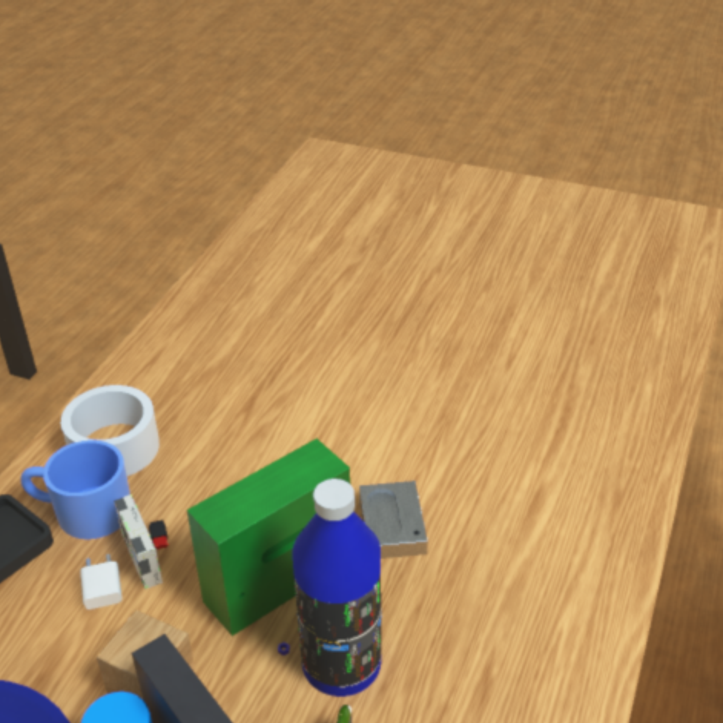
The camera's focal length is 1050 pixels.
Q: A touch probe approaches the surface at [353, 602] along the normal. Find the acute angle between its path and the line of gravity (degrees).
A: 90
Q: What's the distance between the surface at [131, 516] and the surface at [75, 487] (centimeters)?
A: 11.5
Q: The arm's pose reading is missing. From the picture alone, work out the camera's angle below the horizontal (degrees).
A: 39
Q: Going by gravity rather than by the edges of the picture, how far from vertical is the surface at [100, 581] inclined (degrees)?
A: 90
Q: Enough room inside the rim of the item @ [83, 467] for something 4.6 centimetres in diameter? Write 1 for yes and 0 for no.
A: 1
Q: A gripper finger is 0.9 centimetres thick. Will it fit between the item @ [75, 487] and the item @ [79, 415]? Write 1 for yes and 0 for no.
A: 0
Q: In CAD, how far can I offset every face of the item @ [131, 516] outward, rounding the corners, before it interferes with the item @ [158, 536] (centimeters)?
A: 0.5
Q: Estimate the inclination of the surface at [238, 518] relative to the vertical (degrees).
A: 90
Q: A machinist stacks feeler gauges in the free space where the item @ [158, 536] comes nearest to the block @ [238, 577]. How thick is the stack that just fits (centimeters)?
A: 7.6
